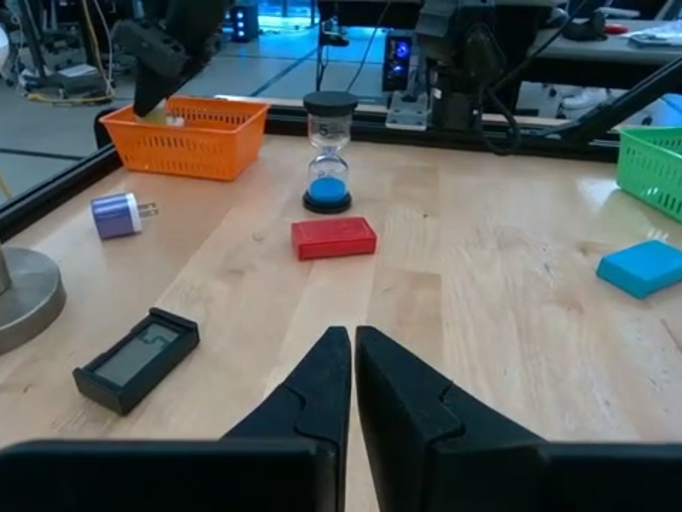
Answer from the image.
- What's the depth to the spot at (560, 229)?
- 0.415 m
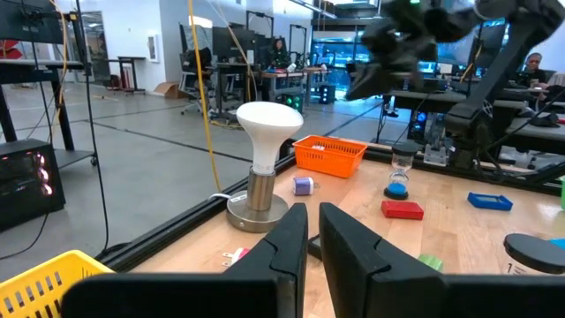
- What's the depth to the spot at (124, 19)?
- 5.353 m
